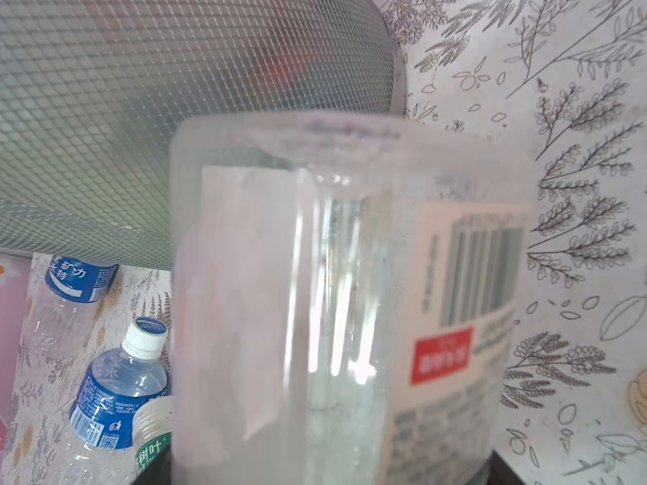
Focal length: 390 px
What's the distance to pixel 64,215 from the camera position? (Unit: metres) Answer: Approximately 0.153 metres.
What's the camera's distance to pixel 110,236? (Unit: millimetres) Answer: Approximately 171 millimetres.
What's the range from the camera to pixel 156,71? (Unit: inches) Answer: Approximately 5.3 inches.
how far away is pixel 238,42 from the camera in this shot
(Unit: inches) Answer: Approximately 5.9 inches.
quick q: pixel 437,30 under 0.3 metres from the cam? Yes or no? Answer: Yes.
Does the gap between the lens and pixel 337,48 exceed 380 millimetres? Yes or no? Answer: No.
